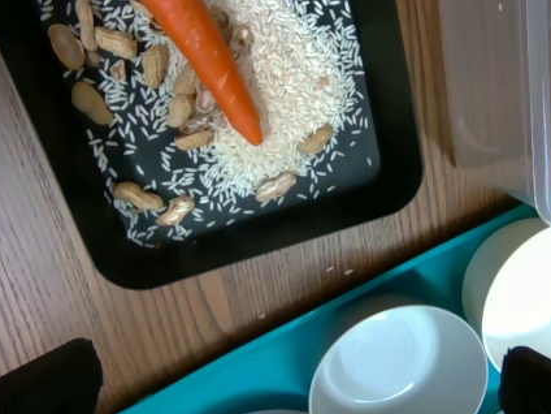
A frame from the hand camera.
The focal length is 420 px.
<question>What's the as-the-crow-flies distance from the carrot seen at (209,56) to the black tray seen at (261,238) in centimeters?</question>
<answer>10.5</answer>
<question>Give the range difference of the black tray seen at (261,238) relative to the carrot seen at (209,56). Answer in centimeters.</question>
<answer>4.1</answer>
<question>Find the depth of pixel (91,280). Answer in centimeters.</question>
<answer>26.8</answer>
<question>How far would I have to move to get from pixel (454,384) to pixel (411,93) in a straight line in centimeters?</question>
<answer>20.4</answer>
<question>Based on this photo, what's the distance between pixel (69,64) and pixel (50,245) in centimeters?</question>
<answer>10.6</answer>
